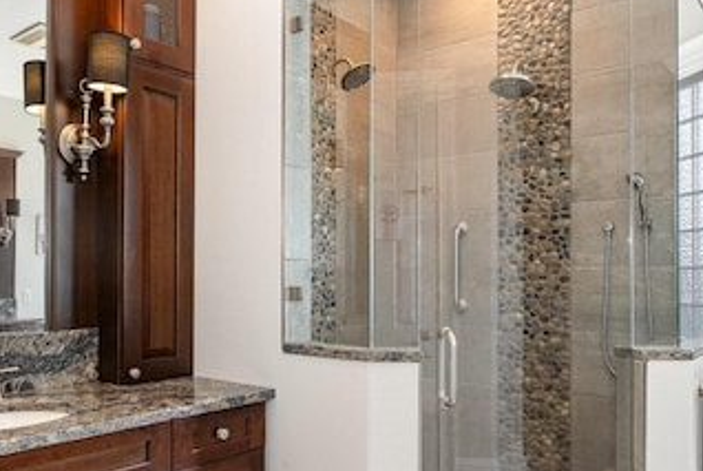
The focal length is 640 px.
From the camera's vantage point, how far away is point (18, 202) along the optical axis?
1974 millimetres

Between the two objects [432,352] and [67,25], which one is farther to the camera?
[432,352]

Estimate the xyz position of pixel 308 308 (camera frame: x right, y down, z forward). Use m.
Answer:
(-0.15, 0.25, 2.13)

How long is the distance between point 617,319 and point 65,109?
2.02m

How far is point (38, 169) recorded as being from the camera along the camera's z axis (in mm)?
2021

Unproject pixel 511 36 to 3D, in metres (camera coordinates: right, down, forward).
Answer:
(0.61, -0.77, 2.66)

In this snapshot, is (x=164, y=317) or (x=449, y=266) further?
(x=449, y=266)

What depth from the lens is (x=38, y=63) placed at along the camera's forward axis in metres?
2.02

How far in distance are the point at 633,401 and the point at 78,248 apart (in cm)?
186

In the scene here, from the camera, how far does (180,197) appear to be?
2.28m

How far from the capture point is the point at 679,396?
79.6 inches

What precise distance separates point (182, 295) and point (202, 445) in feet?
2.05

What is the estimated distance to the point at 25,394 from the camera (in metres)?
1.87

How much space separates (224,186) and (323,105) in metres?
0.45

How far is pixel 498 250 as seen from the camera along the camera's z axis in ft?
9.04

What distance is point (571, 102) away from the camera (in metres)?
2.74

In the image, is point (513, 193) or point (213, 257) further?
point (513, 193)

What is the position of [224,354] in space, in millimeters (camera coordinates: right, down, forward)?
(-456, 424, 2202)

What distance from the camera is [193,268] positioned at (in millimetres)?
2301

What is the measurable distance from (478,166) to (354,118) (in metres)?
0.71

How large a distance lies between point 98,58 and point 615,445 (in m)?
2.06
